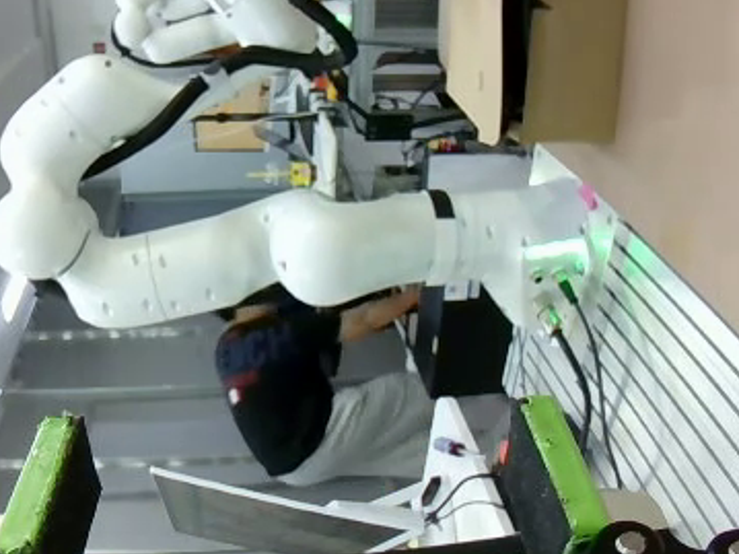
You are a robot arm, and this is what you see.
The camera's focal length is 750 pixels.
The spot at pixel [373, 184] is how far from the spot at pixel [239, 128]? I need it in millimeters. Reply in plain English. The segment joining the spot at pixel [239, 128] and the spot at pixel [373, 184] has a length of 700 millimeters.
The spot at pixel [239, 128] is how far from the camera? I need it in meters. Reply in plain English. Seen from the camera, the spot at pixel [239, 128] lies at a depth of 3.05 meters.
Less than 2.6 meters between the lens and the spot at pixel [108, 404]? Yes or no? No
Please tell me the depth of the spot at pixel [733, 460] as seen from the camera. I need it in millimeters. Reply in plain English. Seen from the camera, the spot at pixel [733, 460] lies at a depth of 642 millimeters.
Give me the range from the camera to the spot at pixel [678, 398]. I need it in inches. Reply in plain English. The depth of the spot at pixel [678, 398] is 29 inches.
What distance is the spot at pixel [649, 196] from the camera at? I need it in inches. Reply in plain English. Seen from the camera, the spot at pixel [649, 196] lies at a depth of 21 inches.
